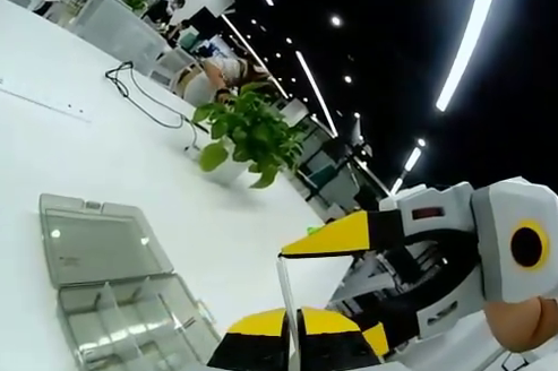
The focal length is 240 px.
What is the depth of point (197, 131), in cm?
89.8
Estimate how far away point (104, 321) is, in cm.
16.3
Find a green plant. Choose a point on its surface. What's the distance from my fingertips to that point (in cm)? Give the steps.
Where the fingertips would meet: at (298, 314), depth ≈ 11.6 cm
Green plant: at (245, 120), depth ≈ 62.9 cm
Forward = object depth - fingertip depth = 62.9 - 11.6 = 51.3 cm
Right of the fingertips ≈ -13.4 cm
Down from the fingertips ≈ -28.9 cm
Straight-line distance = √(forward² + right² + down²) = √(51.3² + (-13.4)² + (-28.9)²) = 60.4 cm
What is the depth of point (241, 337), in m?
0.079
